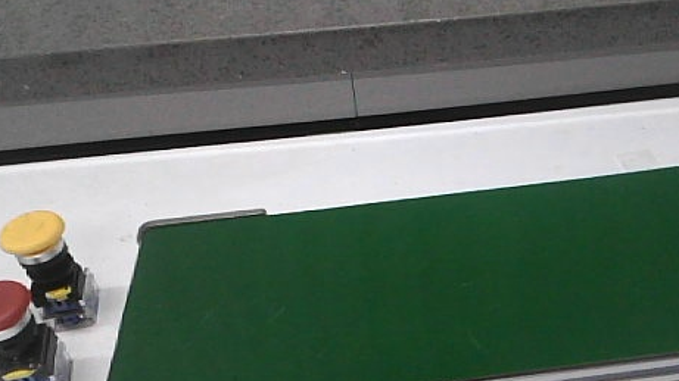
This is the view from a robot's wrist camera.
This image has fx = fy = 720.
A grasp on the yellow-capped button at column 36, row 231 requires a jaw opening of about 3.6 centimeters.
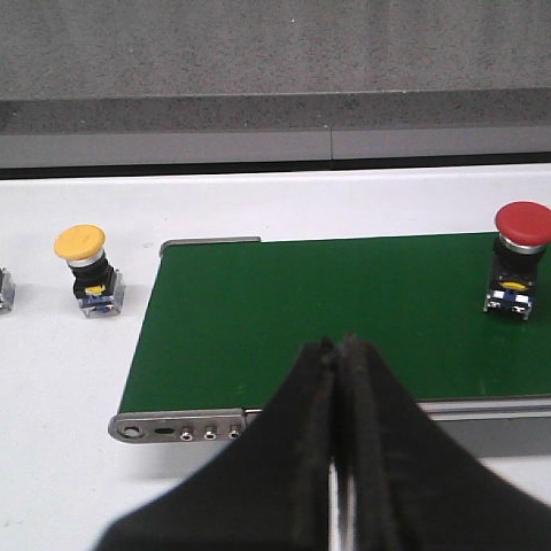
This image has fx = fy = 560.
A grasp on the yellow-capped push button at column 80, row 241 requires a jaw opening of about 3.6 centimeters.
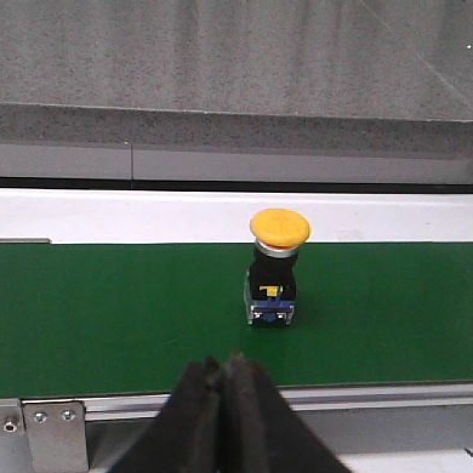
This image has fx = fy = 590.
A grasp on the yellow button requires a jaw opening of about 3.6 centimeters.
